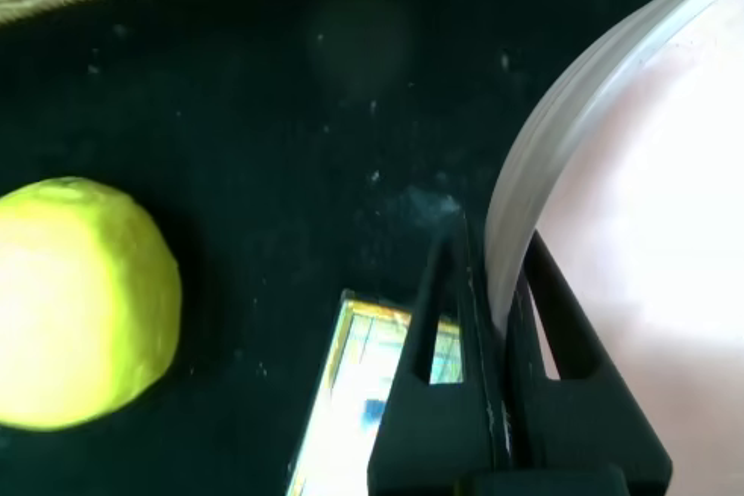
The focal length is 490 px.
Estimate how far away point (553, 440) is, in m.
0.068
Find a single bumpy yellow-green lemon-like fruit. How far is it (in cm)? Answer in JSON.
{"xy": [59, 304], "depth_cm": 13.7}
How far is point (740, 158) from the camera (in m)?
0.130
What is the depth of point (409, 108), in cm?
20.0
